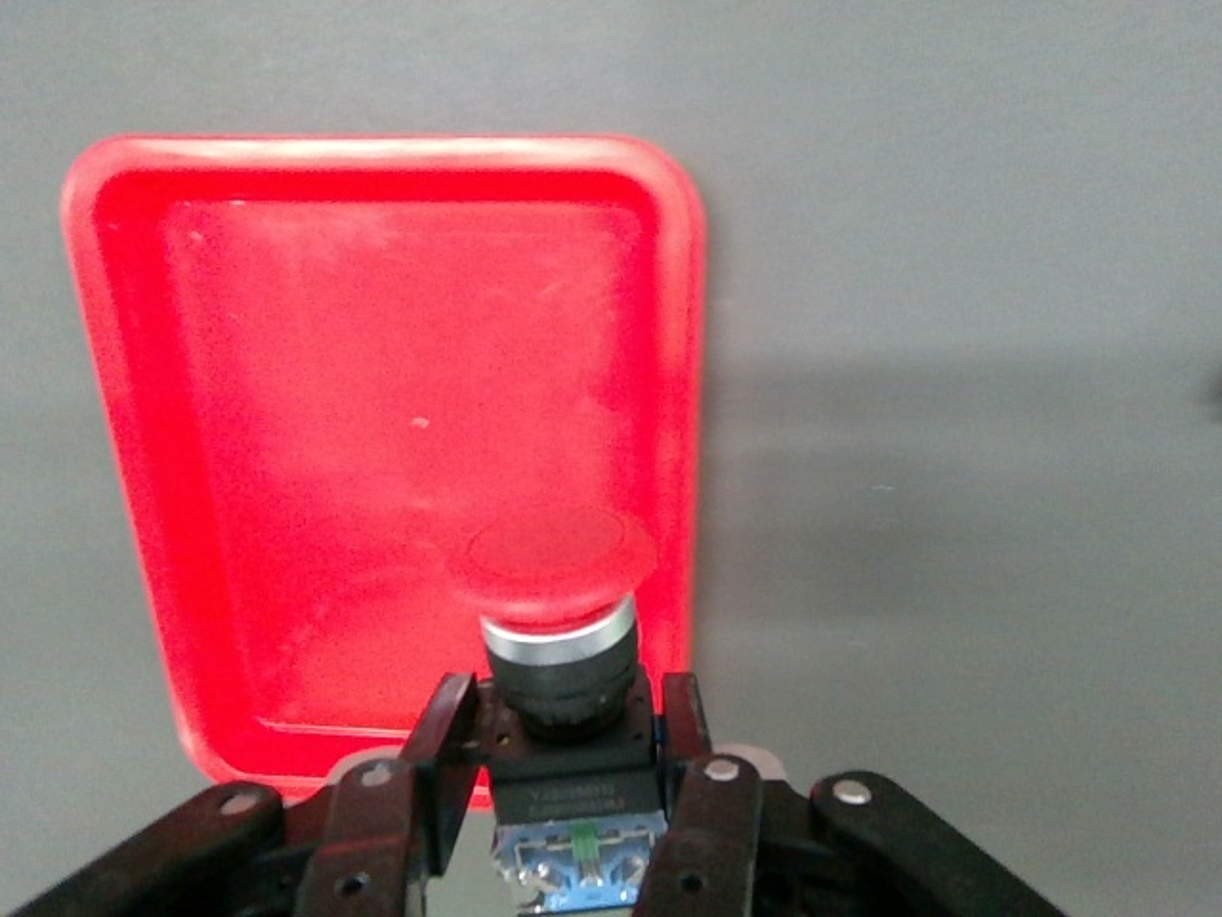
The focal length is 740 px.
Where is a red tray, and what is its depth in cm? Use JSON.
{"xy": [371, 344], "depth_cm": 34.1}
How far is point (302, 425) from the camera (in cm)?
35.6
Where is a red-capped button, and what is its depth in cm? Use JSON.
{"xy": [545, 572], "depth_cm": 14.0}
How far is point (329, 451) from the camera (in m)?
0.360
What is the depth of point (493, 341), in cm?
33.7
